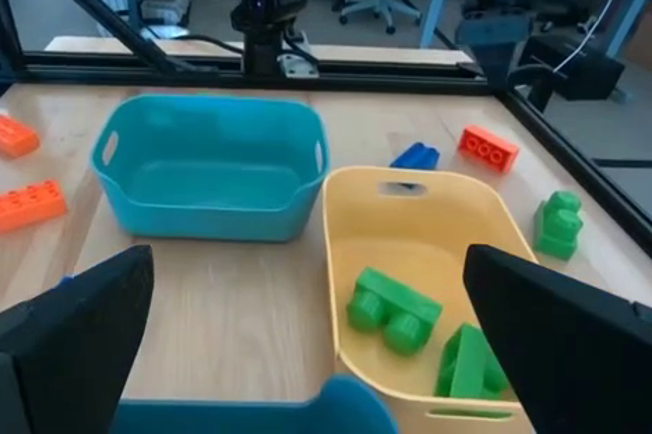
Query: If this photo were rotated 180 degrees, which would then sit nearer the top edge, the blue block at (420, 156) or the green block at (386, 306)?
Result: the green block
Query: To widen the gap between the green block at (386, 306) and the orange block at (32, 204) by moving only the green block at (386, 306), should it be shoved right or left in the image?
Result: right
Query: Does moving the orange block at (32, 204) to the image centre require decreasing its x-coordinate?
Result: no
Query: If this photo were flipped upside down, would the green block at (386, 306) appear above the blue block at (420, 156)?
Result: yes
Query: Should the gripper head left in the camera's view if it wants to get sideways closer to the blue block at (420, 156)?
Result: no
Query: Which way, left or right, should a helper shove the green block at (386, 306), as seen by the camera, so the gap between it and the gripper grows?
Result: right
